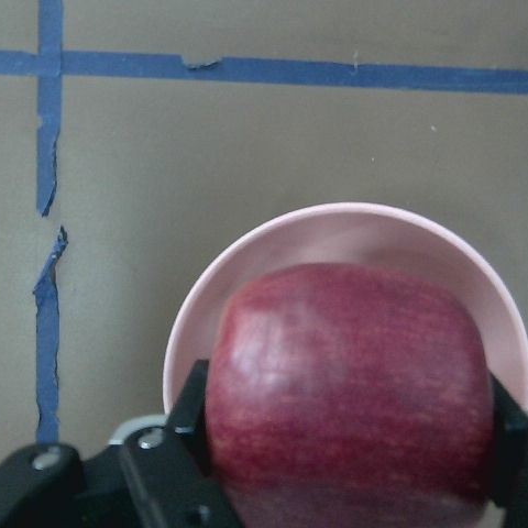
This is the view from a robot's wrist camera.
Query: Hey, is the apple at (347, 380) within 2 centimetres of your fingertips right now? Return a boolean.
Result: false
